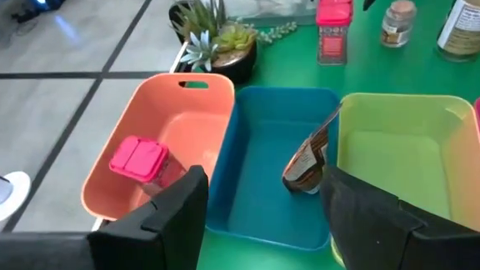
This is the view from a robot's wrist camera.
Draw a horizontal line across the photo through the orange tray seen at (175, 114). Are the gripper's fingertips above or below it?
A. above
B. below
B
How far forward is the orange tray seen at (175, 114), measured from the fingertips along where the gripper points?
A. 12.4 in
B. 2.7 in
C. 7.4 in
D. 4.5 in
A
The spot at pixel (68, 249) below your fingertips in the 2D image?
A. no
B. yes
B
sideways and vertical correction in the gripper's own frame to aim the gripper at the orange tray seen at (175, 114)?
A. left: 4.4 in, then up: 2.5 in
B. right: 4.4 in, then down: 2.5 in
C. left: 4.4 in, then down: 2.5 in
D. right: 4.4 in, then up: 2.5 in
C
